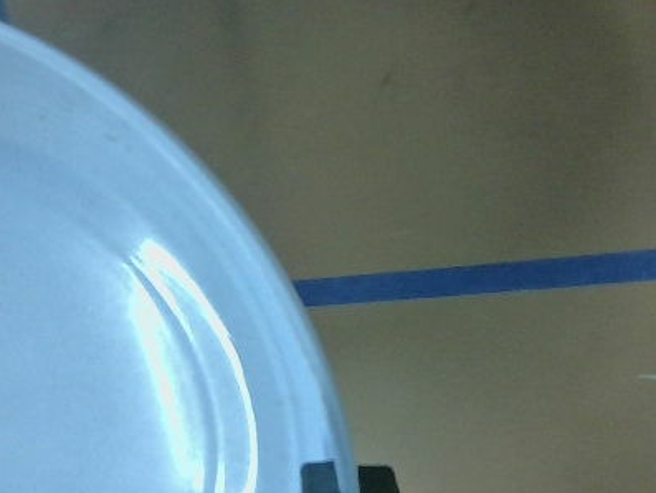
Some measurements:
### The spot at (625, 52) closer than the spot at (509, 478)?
yep

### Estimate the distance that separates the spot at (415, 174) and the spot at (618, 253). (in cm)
about 6.6 cm

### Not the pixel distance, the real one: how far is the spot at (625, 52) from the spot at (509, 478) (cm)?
about 14.2 cm

